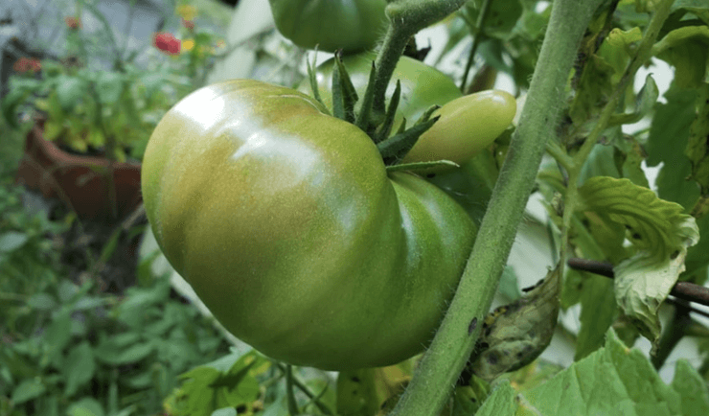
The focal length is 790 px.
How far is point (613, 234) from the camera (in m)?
0.301
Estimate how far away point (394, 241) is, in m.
0.220
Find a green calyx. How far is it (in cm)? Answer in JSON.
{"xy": [369, 118], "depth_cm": 23.9}
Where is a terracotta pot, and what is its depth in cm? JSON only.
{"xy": [80, 179], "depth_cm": 106.1}
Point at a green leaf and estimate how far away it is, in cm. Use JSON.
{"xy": [650, 243], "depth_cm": 25.7}
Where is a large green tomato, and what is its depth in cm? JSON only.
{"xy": [300, 229], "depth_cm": 20.4}
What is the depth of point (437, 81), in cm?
27.2
